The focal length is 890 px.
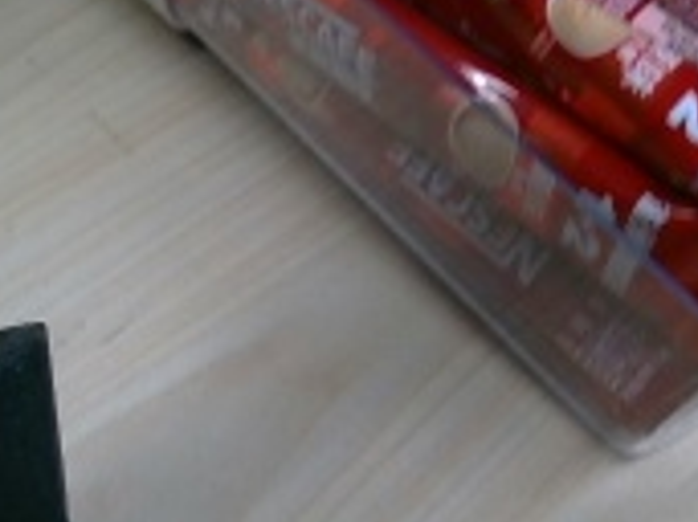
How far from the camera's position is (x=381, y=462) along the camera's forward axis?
17.9cm

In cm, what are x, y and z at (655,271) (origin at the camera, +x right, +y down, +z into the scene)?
(4.7, 0.2, 13.3)

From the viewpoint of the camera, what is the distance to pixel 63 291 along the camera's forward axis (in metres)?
0.201

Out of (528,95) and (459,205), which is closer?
(528,95)

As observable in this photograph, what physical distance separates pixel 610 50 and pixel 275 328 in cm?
9.6

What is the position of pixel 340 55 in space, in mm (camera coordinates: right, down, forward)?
(-1, -38, 165)

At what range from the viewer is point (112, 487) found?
0.177 meters

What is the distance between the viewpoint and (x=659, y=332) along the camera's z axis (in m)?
0.144

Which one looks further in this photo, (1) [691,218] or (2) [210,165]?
(2) [210,165]

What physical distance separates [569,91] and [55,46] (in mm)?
152

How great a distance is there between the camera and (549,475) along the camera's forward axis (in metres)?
0.177

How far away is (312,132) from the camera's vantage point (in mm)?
197

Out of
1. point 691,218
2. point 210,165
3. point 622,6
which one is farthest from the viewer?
point 210,165

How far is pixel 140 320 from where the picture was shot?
7.75 inches

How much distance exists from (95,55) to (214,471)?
4.68 inches

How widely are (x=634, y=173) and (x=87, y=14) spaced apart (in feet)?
0.546

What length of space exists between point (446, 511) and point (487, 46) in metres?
0.090

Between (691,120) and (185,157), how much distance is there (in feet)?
0.423

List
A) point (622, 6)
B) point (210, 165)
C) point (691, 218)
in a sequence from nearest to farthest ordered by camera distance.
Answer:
point (691, 218)
point (622, 6)
point (210, 165)

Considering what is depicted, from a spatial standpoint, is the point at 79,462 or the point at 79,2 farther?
the point at 79,2

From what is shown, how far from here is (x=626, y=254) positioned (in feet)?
0.443

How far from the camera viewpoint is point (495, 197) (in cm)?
16.0

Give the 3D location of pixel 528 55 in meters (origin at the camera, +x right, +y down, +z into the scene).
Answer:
(0.029, -0.033, 0.142)
